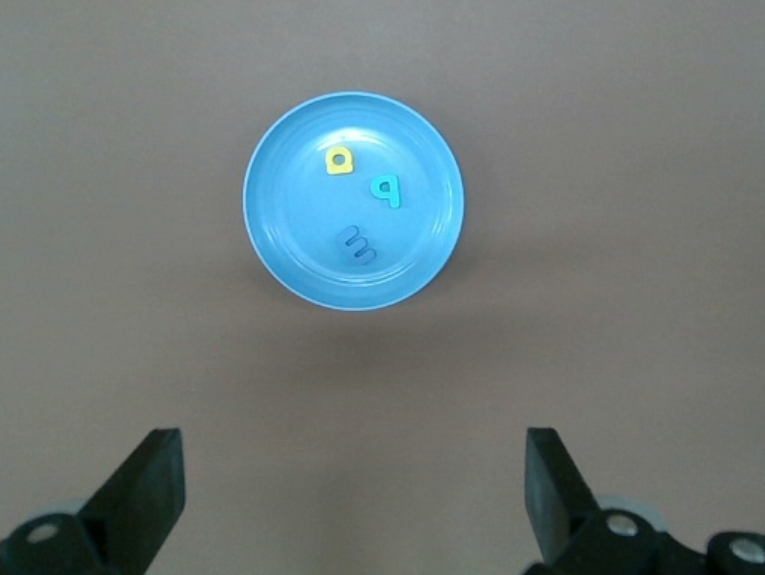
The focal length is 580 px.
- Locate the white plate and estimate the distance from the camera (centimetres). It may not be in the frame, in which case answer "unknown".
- unknown
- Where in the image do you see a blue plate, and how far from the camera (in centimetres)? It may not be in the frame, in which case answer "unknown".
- (284, 215), 53.8 centimetres
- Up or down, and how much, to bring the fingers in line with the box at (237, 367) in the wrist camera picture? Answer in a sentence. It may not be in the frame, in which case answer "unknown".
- unknown
